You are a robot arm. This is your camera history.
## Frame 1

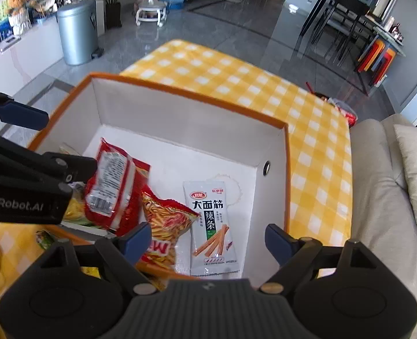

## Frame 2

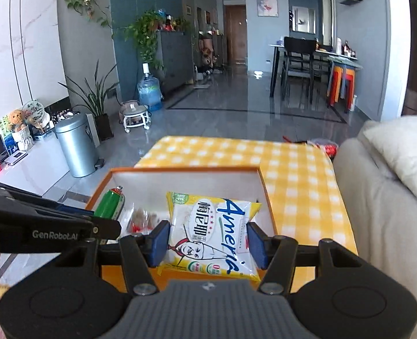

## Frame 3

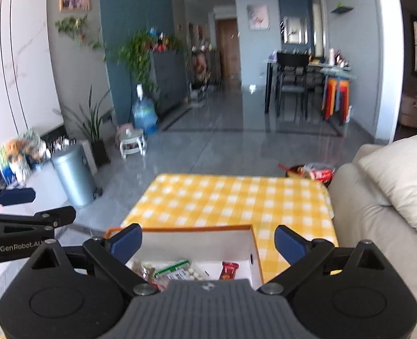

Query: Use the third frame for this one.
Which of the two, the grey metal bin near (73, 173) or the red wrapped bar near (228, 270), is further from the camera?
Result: The grey metal bin.
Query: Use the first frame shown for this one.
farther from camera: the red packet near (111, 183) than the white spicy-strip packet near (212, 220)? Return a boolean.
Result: False
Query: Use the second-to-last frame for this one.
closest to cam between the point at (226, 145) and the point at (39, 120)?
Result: The point at (226, 145).
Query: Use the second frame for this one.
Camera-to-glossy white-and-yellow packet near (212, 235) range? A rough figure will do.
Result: Approximately 0.13 metres.
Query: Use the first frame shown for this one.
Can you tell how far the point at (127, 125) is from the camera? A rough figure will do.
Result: Approximately 0.34 metres.
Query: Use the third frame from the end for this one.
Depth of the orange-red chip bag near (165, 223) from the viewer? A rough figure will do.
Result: Approximately 0.24 metres.
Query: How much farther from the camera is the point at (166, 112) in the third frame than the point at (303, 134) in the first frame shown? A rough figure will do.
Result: 2.52 metres.
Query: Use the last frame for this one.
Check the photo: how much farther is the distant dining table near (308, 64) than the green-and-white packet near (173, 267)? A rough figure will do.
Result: Approximately 1.86 metres.
